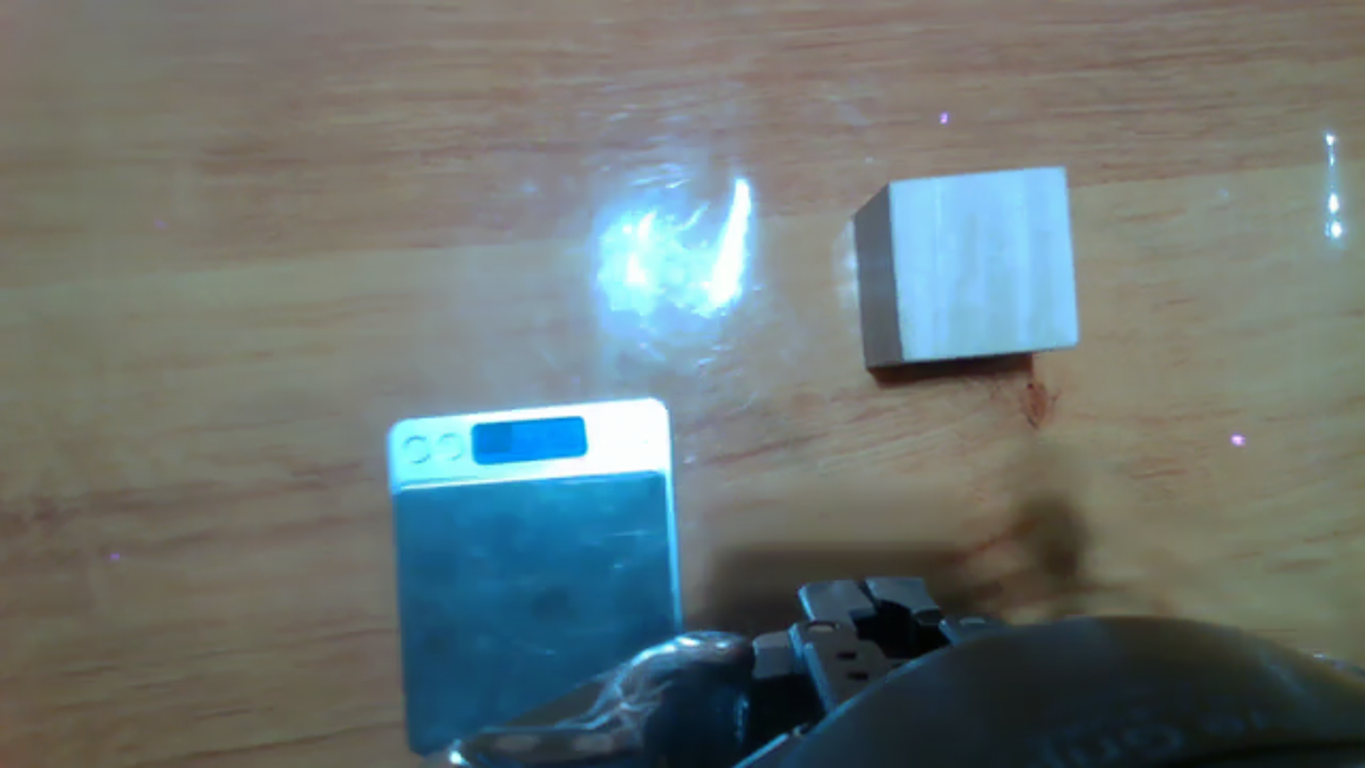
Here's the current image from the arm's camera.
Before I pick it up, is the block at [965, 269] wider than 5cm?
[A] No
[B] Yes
B
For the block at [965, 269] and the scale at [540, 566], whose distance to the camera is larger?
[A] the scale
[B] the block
A
